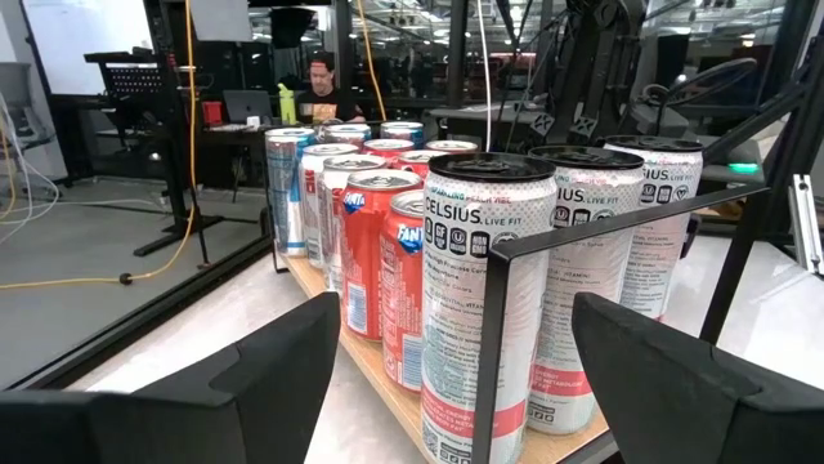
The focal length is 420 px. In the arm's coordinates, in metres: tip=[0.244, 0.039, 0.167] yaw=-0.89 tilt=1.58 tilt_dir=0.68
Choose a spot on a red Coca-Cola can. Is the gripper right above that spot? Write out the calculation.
Red Coca-Cola can: at (374, 186)
Where the gripper would land: below the image
Gap right in the image ≈ -0.038 m
Gap up in the image ≈ 0.179 m
Image right, in the arm's axes = (cos(yaw), sin(yaw)) = (cos(-0.89), sin(-0.89)) = (0.629, -0.777)
Image up, in the arm's axes = (-sin(yaw), cos(yaw)) = (0.777, 0.629)
Move = gap right × image right + gap up × image up = -0.038 × (0.629, -0.777) + 0.179 × (0.777, 0.629) = (0.115, 0.142) m
Target = tip + move = (0.244, 0.039) + (0.115, 0.142) = (0.359, 0.181) m
Distance to move = √(0.115² + 0.142²) = 0.183 m
Lined up (within 0.02 m)? 0.183 ≥ 0.02, so no
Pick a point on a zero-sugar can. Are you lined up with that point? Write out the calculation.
Zero-sugar can: at (402, 233)
Where the gripper would land: below the image
Gap right in the image ≈ -0.017 m
Gap up in the image ≈ 0.119 m
Image right, in the arm's axes = (cos(yaw), sin(yaw)) = (cos(-0.89), sin(-0.89)) = (0.629, -0.777)
Image up, in the arm's axes = (-sin(yaw), cos(yaw)) = (0.777, 0.629)
Move = gap right × image right + gap up × image up = -0.017 × (0.629, -0.777) + 0.119 × (0.777, 0.629) = (0.082, 0.088) m
Target = tip + move = (0.244, 0.039) + (0.082, 0.088) = (0.326, 0.127) m
Distance to move = √(0.082² + 0.088²) = 0.120 m
Lined up (within 0.02 m)? 0.120 ≥ 0.02, so no
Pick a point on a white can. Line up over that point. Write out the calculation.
White can: at (674, 165)
Where the gripper would land: below the image
Gap right in the image ≈ 0.134 m
Gap up in the image ≈ 0.134 m
Image right, in the arm's axes = (cos(yaw), sin(yaw)) = (cos(-0.89), sin(-0.89)) = (0.629, -0.777)
Image up, in the arm's axes = (-sin(yaw), cos(yaw)) = (0.777, 0.629)
Move = gap right × image right + gap up × image up = 0.134 × (0.629, -0.777) + 0.134 × (0.777, 0.629) = (0.188, -0.020) m
Target = tip + move = (0.244, 0.039) + (0.188, -0.020) = (0.432, 0.019) m
Distance to move = √(0.188² + (-0.020)²) = 0.189 m
Lined up to begin with (within 0.02 m)? 0.189 ≥ 0.02, so no
